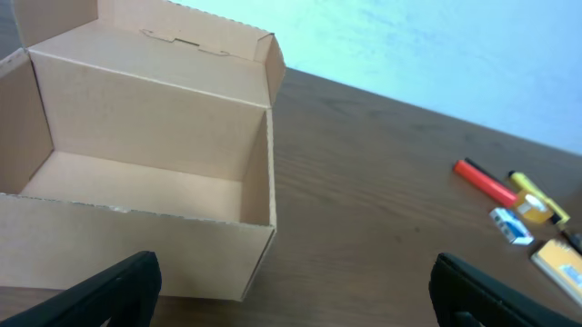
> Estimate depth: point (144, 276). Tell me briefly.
The camera sees point (144, 276) at a depth of 8.6 centimeters.
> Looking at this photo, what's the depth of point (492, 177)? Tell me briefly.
The camera sees point (492, 177) at a depth of 48.3 centimeters.
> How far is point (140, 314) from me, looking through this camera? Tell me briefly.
From the viewpoint of this photo, point (140, 314) is 8.5 centimeters away.
